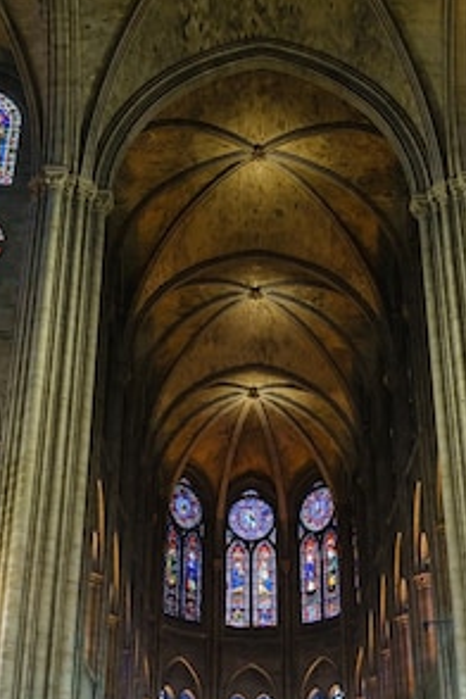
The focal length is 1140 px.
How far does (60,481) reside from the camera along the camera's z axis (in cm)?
2111

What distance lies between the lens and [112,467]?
30089mm

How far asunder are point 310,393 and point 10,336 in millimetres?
19377

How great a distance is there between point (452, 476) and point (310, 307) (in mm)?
15498

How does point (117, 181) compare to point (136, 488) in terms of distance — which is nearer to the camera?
point (117, 181)

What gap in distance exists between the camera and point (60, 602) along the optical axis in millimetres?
20376

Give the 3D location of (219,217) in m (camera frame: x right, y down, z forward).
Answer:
(-0.38, -3.85, 32.95)

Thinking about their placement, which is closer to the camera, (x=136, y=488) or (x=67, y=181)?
(x=67, y=181)

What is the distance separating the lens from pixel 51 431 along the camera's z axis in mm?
21272

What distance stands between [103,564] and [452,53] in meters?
14.9

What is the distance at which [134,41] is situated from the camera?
2496 cm

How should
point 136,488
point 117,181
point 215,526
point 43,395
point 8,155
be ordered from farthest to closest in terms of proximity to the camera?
point 215,526 > point 136,488 > point 117,181 > point 8,155 > point 43,395

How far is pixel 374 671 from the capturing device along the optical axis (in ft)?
116

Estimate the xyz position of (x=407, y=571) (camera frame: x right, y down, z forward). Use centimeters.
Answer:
(454, 574, 2991)

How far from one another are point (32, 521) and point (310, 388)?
2079cm

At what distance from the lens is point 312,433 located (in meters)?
43.6

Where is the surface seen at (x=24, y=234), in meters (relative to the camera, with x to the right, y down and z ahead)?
(-4.39, -2.45, 24.04)

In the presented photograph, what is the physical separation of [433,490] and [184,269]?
37.6ft

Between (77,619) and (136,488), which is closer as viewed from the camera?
(77,619)

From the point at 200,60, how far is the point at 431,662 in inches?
589

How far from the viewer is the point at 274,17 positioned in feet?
86.0

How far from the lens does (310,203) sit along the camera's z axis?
32.0 meters

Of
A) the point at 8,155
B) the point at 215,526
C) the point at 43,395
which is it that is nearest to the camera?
the point at 43,395
